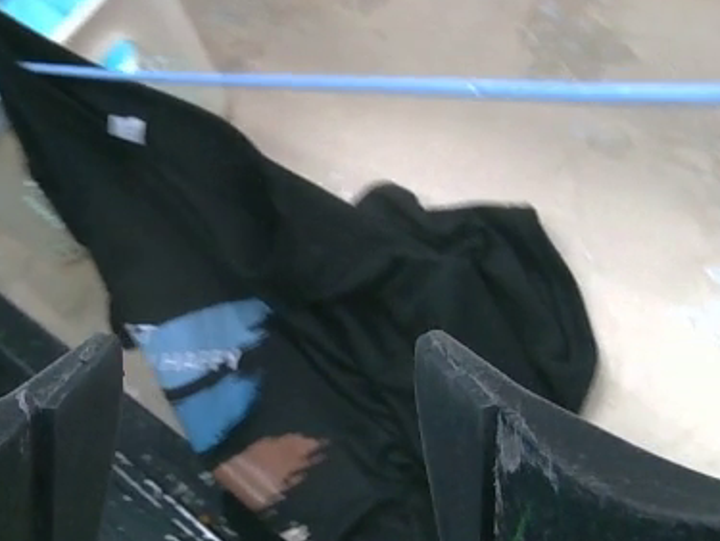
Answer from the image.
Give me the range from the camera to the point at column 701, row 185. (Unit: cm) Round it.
55cm.
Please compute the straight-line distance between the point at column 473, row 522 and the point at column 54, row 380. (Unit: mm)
Looks like 64mm.
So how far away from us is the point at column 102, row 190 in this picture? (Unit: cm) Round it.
45cm from the camera.
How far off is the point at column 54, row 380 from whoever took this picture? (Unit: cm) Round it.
Depth: 11cm.
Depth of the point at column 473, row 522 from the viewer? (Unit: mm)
It's 108mm away.
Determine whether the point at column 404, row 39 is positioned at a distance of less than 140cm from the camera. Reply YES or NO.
YES
